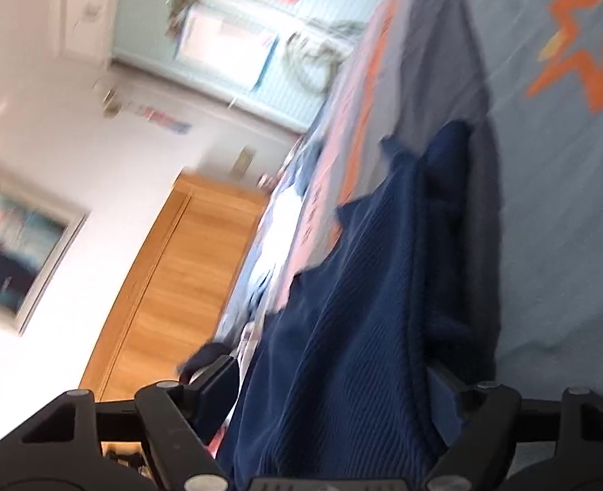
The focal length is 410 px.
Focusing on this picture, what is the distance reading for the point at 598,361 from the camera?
0.094 m

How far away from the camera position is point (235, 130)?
2729mm

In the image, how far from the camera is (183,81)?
2.683 meters

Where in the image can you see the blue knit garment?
(363,305)

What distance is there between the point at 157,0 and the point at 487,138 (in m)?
2.708

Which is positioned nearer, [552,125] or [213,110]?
[552,125]

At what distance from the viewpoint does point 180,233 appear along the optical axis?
6.579 ft

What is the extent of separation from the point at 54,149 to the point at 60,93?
1.719ft

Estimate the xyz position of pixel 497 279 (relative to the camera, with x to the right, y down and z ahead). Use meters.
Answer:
(0.082, 0.014, 0.159)

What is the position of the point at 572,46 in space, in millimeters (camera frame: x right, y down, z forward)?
(131, -101, 155)

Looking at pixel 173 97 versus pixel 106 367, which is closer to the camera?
pixel 106 367

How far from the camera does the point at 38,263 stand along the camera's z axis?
1.809 metres

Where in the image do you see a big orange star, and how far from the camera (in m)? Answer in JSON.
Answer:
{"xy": [602, 27], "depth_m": 0.134}

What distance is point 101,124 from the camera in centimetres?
237.2

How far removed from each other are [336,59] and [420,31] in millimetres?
2021

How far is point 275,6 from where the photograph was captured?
2.155 metres

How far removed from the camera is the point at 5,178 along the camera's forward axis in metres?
1.940

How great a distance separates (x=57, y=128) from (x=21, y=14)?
85.8 centimetres

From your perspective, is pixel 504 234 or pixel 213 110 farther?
pixel 213 110

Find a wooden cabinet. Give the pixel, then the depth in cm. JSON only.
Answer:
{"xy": [174, 283], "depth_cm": 185.0}
